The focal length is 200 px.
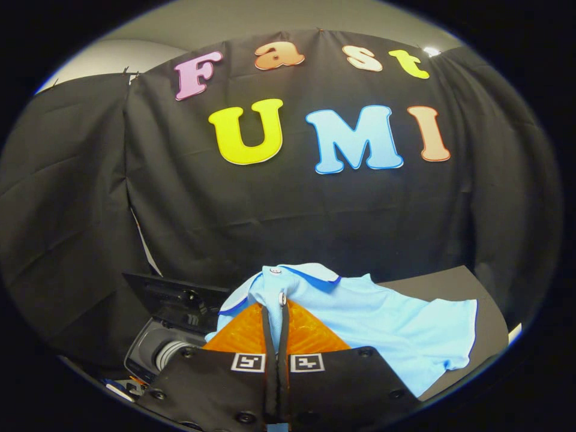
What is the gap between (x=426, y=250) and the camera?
0.732 meters

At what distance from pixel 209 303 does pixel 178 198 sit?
64.9 cm

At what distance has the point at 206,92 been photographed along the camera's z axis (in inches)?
26.57

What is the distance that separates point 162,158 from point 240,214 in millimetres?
490

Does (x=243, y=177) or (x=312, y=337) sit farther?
(x=243, y=177)

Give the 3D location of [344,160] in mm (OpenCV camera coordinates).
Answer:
(219, -249, 717)

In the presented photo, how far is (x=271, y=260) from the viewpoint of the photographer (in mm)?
899

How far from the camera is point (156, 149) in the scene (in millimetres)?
719

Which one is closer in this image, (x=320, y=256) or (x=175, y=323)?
(x=175, y=323)

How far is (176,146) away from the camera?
29.03 inches

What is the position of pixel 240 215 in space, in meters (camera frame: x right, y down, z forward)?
(-0.210, -0.005, 0.848)

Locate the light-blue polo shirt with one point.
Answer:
(371, 318)

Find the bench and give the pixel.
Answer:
(485,312)

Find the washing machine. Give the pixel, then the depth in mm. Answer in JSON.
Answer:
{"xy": [170, 336], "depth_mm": 395}

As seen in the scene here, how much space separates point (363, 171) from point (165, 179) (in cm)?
85.6

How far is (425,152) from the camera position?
0.613 m

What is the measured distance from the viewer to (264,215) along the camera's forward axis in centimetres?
84.2

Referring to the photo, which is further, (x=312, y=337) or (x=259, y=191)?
(x=259, y=191)

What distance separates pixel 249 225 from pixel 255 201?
0.405ft

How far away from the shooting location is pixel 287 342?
0.078m
